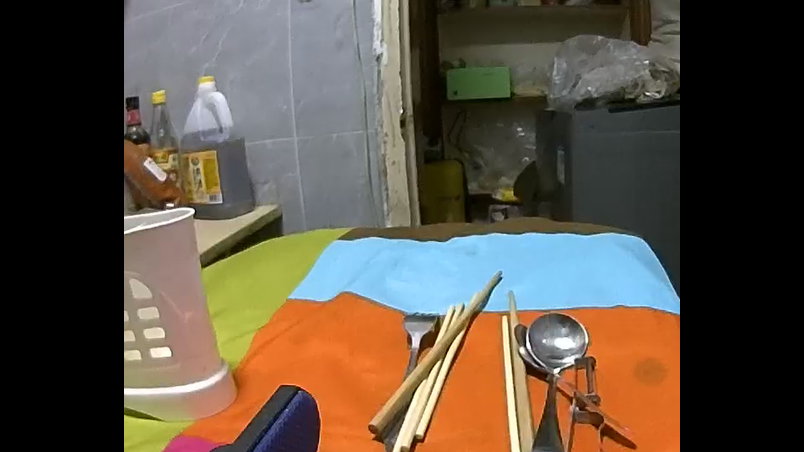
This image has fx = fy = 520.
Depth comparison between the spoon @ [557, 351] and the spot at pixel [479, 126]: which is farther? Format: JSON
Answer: {"answer": "spot at pixel [479, 126]"}
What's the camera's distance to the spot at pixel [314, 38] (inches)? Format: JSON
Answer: {"answer_in": 35.1}
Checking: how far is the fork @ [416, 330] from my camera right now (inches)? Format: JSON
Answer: {"answer_in": 15.1}
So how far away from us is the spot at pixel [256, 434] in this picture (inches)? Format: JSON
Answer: {"answer_in": 3.7}
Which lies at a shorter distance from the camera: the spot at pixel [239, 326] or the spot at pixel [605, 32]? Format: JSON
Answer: {"answer": "spot at pixel [239, 326]"}
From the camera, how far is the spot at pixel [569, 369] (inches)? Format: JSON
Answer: {"answer_in": 12.5}
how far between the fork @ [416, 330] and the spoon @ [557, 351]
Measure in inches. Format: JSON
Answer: {"answer_in": 4.2}
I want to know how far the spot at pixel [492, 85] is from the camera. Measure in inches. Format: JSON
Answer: {"answer_in": 77.5}
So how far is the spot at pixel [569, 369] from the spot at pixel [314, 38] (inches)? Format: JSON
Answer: {"answer_in": 30.2}
